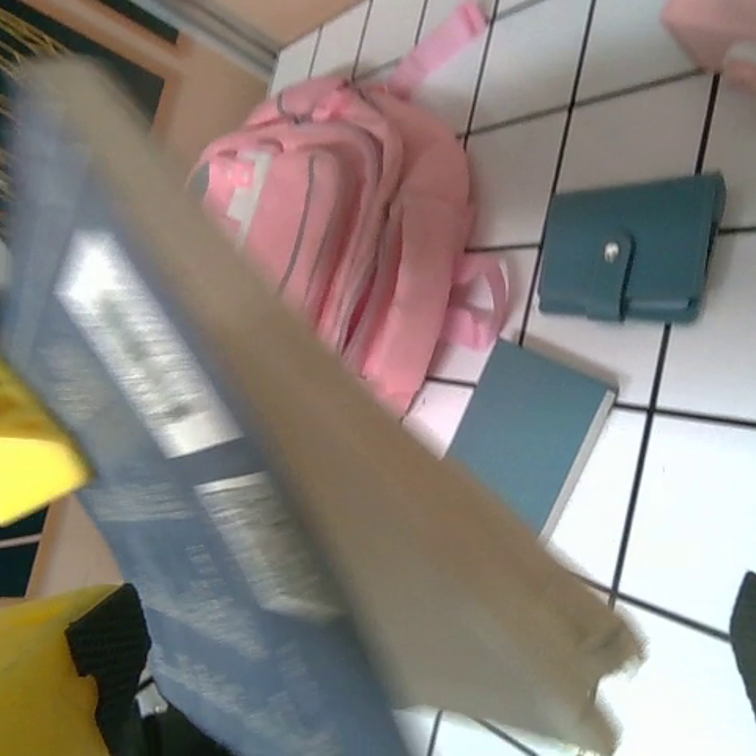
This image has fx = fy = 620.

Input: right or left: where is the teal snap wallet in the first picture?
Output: Right
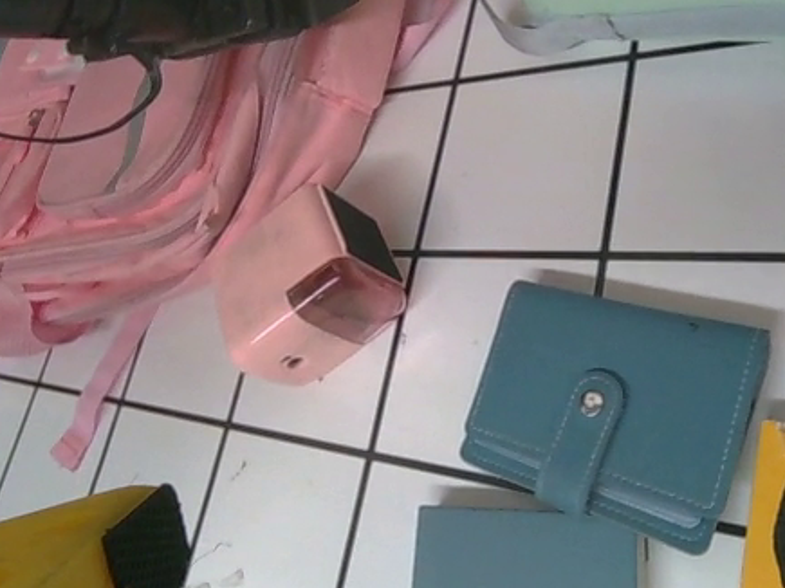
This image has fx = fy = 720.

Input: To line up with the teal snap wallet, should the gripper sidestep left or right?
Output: Right
